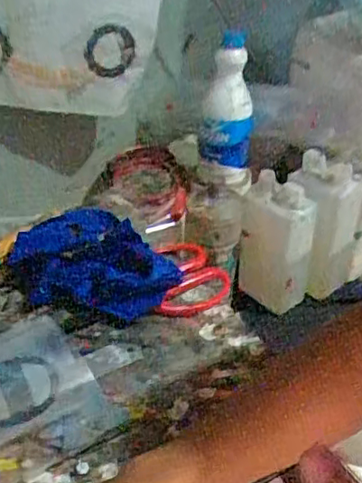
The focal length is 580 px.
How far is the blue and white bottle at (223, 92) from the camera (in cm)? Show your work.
Opposite edges: (239, 31), (220, 166)
Real span ~ 19.7 cm
Span in pixels = sqrt((239 - 220)**2 + (166 - 31)**2) = 136 px
Depth = focal length * real span / span in pixels = 580 * 19.7 / 136 = 84.0 cm
